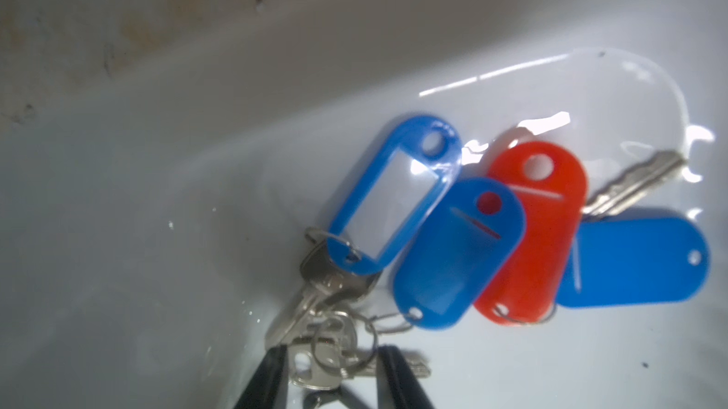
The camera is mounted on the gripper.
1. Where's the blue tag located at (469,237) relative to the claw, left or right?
right
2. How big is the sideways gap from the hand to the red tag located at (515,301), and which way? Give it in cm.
right 4.9
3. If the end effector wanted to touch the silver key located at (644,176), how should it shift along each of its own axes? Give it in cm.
right 7.8 / up 5.4 / forward 1.0
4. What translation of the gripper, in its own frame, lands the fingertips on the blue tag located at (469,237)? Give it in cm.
right 3.4 / up 3.9 / forward 0.5
